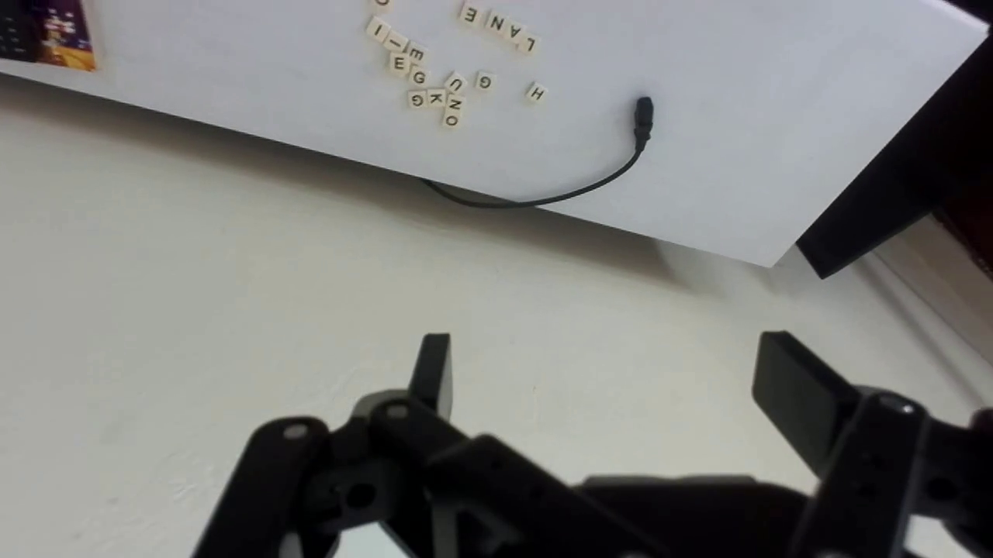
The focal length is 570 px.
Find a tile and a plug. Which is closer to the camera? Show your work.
Tile: at (377, 29), depth ≈ 53.5 cm
Plug: at (642, 109), depth ≈ 60.9 cm
Depths: 53.5 < 60.9
Answer: tile
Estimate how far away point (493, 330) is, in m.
0.620
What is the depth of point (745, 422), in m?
0.698
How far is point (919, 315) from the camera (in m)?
1.179
